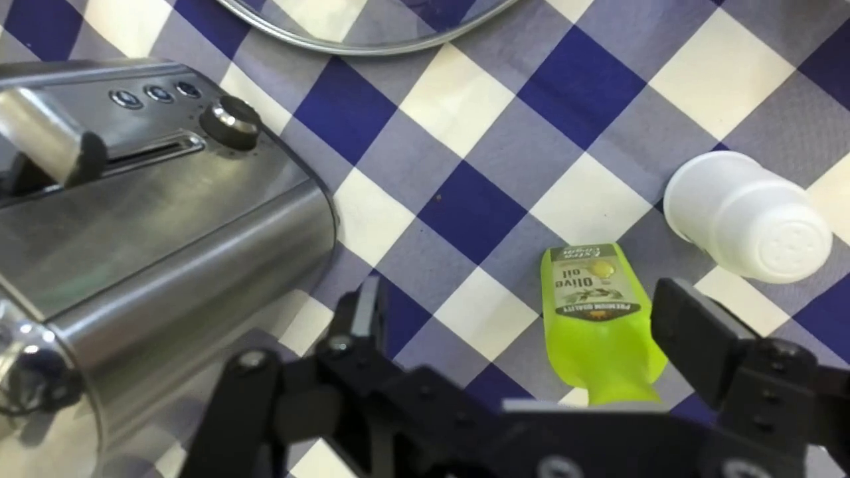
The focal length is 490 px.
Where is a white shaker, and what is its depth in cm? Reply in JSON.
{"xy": [748, 215], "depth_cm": 17.4}
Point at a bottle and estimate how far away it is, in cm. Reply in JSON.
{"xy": [594, 312], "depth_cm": 18.1}
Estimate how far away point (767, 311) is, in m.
0.245
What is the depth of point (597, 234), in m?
0.252
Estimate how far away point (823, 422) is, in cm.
11.3
